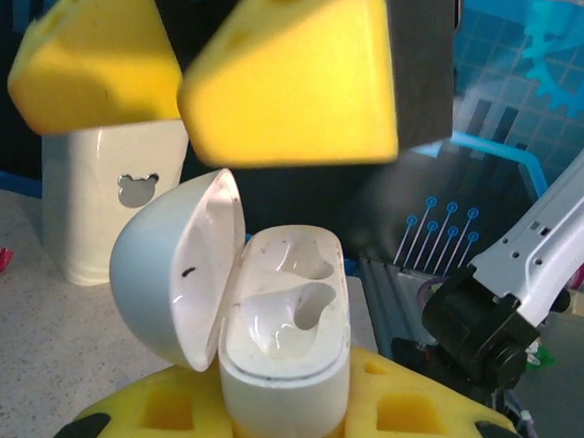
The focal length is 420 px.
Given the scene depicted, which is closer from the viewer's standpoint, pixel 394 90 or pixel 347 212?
pixel 394 90

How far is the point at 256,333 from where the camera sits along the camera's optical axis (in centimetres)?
6.5

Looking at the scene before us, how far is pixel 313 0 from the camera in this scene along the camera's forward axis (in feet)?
0.215

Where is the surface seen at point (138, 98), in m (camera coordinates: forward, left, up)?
(0.137, 0.051, 0.040)

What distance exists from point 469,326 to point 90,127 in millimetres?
332

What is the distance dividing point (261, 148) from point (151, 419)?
0.159 feet

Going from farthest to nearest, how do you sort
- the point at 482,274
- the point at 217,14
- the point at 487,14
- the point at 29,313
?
the point at 487,14 → the point at 29,313 → the point at 482,274 → the point at 217,14

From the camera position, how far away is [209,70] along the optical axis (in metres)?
0.067

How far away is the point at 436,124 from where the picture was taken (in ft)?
0.309

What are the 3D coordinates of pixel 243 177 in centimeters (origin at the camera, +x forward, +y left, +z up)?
(66.7, 7.8, 6.7)

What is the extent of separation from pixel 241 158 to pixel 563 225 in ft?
1.149

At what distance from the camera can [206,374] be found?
0.240 feet

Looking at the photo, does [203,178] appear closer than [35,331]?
Yes

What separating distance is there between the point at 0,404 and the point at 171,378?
0.334 meters

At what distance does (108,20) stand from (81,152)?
308mm

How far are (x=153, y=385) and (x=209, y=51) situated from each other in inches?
2.27

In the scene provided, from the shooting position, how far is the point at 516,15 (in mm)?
571

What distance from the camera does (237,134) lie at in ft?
0.233

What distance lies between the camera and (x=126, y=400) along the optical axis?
0.065 meters

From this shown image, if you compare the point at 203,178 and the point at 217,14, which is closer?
the point at 203,178

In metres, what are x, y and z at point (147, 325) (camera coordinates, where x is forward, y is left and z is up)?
(0.060, 0.021, -0.015)

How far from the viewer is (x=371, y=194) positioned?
0.671 metres

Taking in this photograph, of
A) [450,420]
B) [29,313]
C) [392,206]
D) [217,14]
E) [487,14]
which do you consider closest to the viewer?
[450,420]
